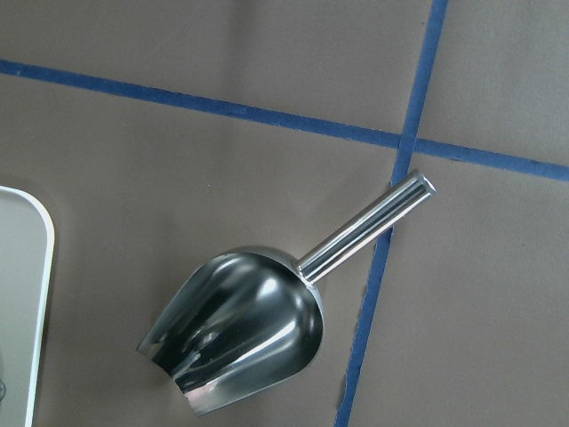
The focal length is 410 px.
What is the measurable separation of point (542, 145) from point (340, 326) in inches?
7.51

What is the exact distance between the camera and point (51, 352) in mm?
328

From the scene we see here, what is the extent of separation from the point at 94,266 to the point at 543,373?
0.346m

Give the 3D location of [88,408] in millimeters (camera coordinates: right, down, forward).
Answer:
(-160, 159, 332)

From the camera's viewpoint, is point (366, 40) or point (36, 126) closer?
point (366, 40)

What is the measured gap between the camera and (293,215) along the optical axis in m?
0.300

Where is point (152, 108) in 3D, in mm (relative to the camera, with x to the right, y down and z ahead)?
(-97, -75, 298)

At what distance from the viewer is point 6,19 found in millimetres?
298

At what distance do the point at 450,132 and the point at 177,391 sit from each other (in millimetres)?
283

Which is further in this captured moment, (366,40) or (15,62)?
(15,62)

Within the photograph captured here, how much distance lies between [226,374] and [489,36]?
0.295m

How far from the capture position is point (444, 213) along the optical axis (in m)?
0.292

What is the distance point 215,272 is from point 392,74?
181mm

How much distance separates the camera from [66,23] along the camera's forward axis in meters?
0.295

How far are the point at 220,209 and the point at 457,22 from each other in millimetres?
208

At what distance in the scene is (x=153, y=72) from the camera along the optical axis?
0.295m

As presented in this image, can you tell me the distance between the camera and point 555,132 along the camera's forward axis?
10.99 inches

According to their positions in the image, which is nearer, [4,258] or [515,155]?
[515,155]

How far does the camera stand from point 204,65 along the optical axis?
29.1 centimetres

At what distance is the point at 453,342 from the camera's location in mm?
303

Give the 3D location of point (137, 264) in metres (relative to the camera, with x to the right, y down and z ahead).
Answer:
(-0.113, 0.040, 0.314)
